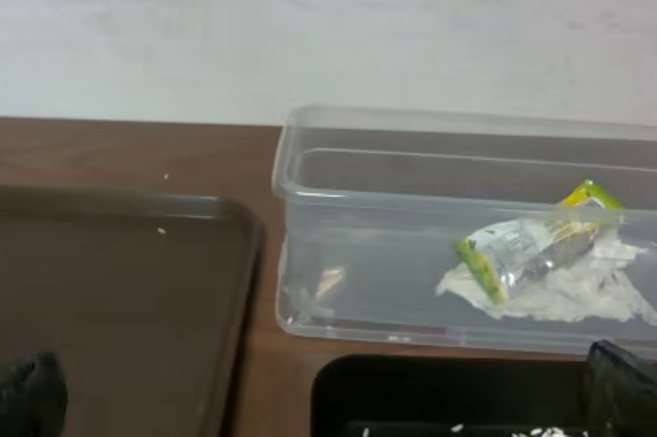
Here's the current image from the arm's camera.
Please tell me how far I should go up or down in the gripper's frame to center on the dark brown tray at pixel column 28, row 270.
13.0 centimeters down
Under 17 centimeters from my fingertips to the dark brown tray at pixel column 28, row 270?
no
